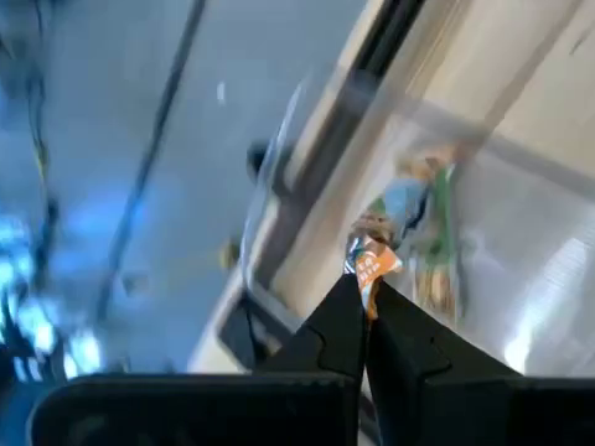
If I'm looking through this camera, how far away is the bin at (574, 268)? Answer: 0.246 m
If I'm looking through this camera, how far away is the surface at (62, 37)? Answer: 2.361 m
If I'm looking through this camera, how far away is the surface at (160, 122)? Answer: 1.920 m
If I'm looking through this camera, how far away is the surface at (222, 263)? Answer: 1.749 m
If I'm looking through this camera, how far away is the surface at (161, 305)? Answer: 2.046 m
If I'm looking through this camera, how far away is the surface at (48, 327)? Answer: 2.809 m
